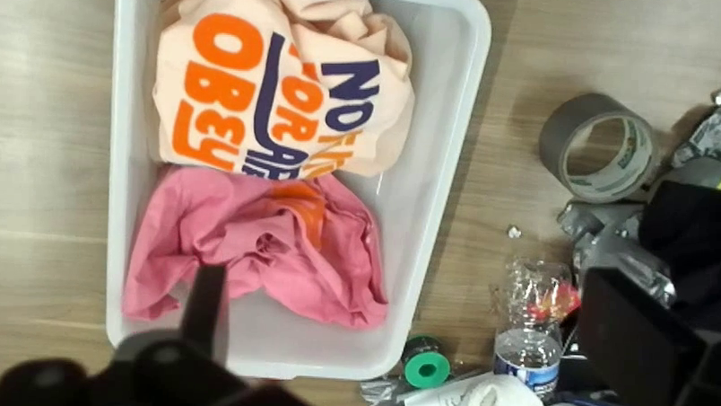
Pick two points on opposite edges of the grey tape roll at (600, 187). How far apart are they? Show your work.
True size ≈ 10.0 cm
Edges: (559, 107), (638, 187)
Apparent size = √((638 − 559)² + (187 − 107)²) = 112 px
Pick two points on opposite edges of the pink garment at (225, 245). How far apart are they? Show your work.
True size ≈ 23.3 cm
Edges: (134, 241), (378, 252)
Apparent size = √((378 − 134)² + (252 − 241)²) = 244 px
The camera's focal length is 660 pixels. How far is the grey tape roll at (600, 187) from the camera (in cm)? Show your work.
Distance from the camera = focal length × true size ÷ apparent size = 660 × 10.0 ÷ 112 = 58.9 cm
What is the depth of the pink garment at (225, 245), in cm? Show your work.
Distance from the camera = focal length × true size ÷ apparent size = 660 × 23.3 ÷ 244 = 63.0 cm
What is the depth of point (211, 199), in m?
0.598
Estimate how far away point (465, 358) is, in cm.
73.5
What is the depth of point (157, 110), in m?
0.554
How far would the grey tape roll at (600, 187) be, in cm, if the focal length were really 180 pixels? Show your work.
Distance from the camera = focal length × true size ÷ apparent size = 180 × 10.0 ÷ 112 = 16.1 cm
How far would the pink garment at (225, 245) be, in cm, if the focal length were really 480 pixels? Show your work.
Distance from the camera = focal length × true size ÷ apparent size = 480 × 23.3 ÷ 244 = 45.8 cm
